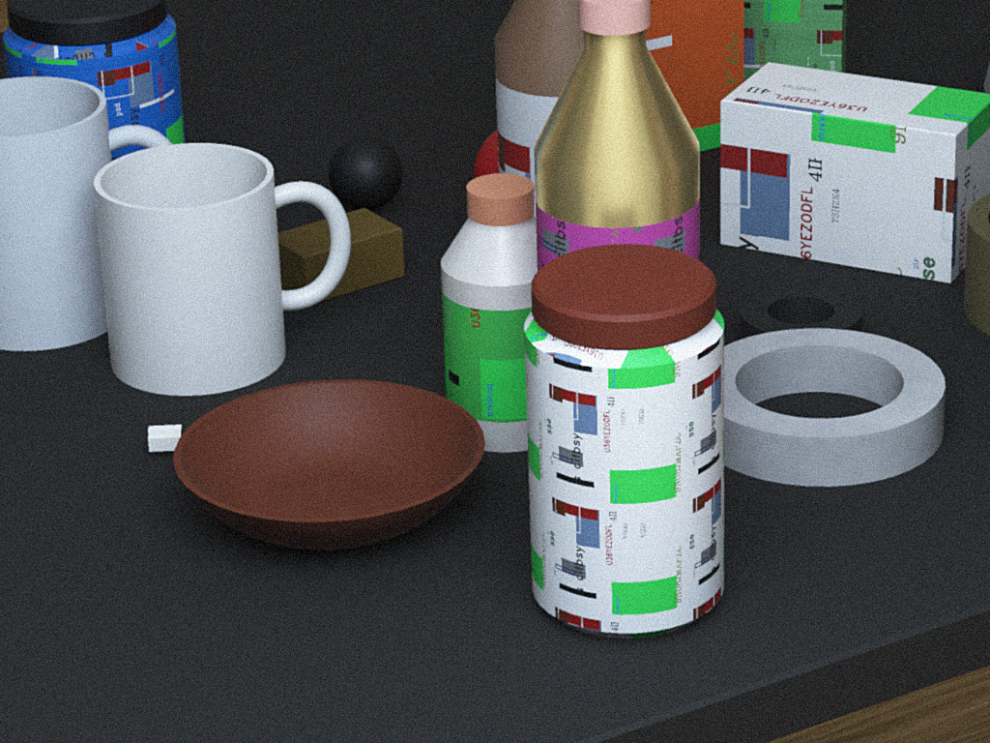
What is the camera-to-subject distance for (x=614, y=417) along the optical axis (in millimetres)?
1180

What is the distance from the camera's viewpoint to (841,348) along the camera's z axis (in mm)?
1414

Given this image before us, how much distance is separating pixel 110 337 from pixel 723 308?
0.302 meters

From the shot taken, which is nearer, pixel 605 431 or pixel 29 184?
pixel 605 431

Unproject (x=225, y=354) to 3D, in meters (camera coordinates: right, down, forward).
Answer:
(-0.127, -0.008, 1.439)

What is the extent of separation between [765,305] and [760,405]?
0.073 m

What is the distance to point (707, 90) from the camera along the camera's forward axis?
1688mm

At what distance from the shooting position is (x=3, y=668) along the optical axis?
122.4 centimetres

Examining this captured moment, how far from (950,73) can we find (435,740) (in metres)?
0.769

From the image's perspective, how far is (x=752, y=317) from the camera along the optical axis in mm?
1457

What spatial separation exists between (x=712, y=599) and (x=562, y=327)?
138 millimetres

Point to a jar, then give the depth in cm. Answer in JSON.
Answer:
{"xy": [626, 439], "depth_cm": 118.4}

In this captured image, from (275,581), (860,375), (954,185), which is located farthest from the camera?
(954,185)

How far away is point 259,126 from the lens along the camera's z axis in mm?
1760

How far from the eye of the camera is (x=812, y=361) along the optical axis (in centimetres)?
141.9

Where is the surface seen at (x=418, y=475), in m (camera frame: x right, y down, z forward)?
(-0.034, 0.046, 1.347)

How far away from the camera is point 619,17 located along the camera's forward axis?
1.249 m

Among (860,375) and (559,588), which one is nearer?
(559,588)
